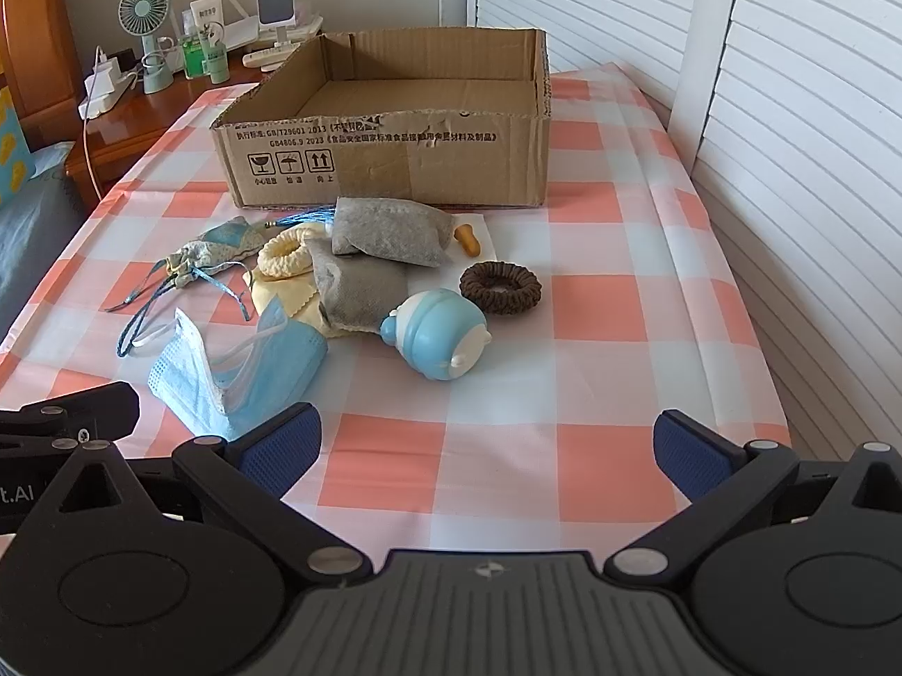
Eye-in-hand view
How wide is the brown scrunchie at (504,289), for grasping purposes? Answer in a sentence.
=> That'd be about 4.8 cm.
Depth to the cream scrunchie at (284,258), please. Answer in a sentence.
=> It's roughly 31.8 cm from the lens.
If I'm looking through this camera, how far away is the blue face mask at (222,396)? Answer in a sentence.
=> It's about 20.5 cm away.
